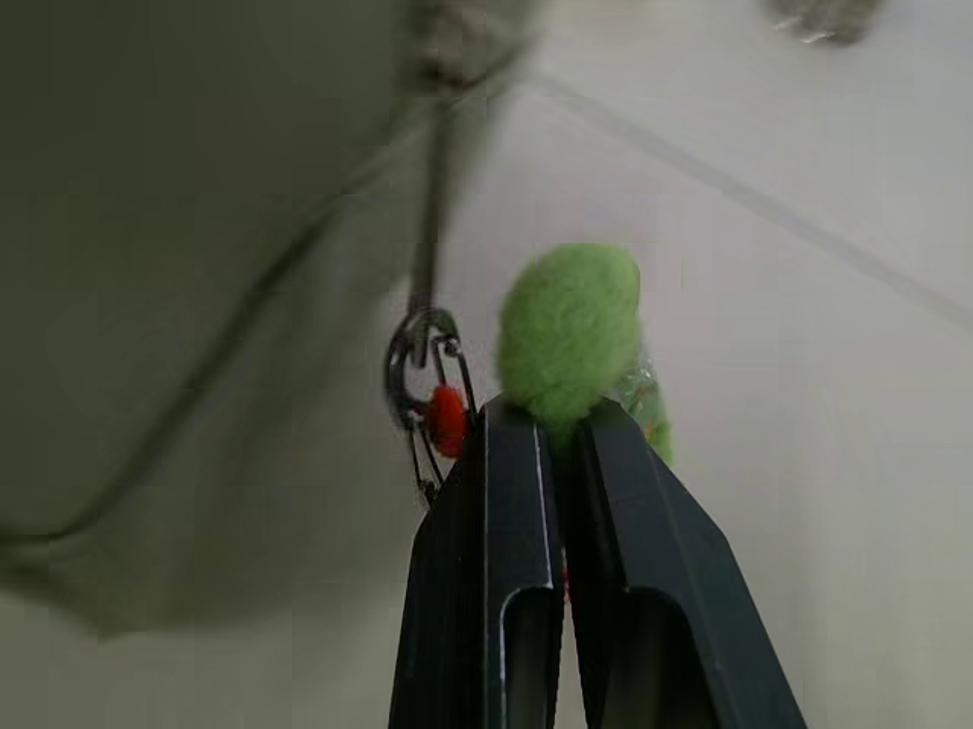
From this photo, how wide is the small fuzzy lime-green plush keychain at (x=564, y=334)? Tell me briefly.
Looks like 2.1 cm.
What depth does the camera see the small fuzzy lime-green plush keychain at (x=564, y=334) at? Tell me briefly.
I'd say 8.4 cm.
